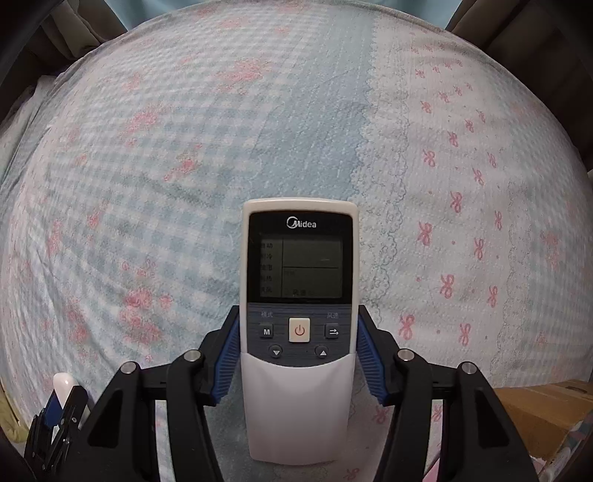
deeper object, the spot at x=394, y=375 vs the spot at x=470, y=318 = spot at x=470, y=318
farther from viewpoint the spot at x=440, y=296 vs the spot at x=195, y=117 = spot at x=195, y=117
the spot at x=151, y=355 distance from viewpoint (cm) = 12
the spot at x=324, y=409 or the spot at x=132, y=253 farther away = spot at x=132, y=253
